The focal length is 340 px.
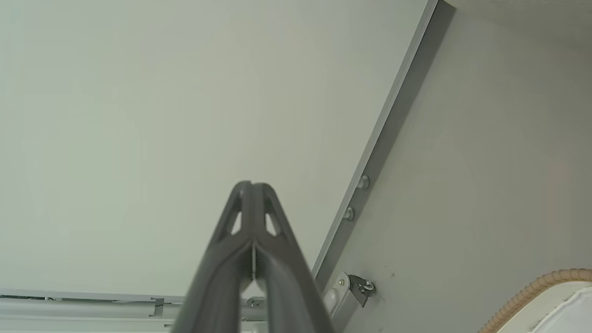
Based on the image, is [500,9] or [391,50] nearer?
[500,9]

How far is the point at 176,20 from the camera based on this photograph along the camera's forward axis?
1.765 feet

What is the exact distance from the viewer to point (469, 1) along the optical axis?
0.309m

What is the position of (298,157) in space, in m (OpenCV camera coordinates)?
(0.003, -0.020, 0.738)

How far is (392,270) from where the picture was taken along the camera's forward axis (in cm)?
76.4

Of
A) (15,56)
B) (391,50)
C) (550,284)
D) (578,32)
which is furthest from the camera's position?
(391,50)

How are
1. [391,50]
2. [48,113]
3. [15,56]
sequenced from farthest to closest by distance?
[391,50]
[48,113]
[15,56]

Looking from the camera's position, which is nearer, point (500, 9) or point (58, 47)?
point (500, 9)

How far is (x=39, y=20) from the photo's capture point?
0.472 metres

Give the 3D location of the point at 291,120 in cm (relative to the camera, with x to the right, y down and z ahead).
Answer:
(-1.1, -9.4, 68.9)

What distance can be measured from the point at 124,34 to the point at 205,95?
6.88 inches

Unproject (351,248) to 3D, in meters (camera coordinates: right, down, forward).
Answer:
(0.145, 0.218, 0.919)

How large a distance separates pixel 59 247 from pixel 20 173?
20.6cm

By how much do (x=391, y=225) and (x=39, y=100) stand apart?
0.757 metres

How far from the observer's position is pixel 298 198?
0.797 m

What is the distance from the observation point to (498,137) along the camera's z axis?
574mm

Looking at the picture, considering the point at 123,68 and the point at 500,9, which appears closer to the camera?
the point at 500,9

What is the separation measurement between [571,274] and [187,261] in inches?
28.57

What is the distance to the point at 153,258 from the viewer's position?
0.782 meters

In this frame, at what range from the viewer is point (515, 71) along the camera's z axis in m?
0.559

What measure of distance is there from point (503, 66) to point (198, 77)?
509 mm

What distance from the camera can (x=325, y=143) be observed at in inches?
29.00

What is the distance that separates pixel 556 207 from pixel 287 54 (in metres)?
0.462
